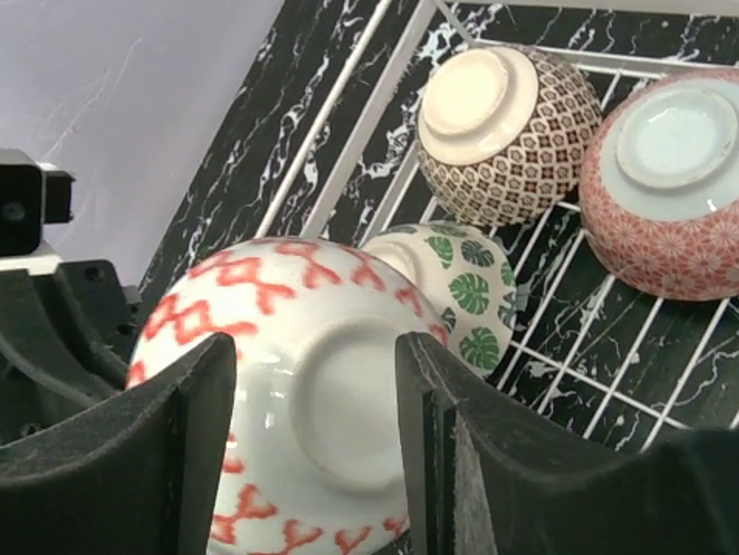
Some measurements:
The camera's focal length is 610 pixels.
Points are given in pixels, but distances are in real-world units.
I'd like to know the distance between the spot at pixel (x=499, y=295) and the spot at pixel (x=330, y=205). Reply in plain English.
approx 8.6 in
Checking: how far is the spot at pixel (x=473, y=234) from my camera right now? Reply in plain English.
Somewhere near 14.5 in.
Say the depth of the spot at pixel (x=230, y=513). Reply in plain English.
Roughly 6.0 in.
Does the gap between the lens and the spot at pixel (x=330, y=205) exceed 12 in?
Yes.
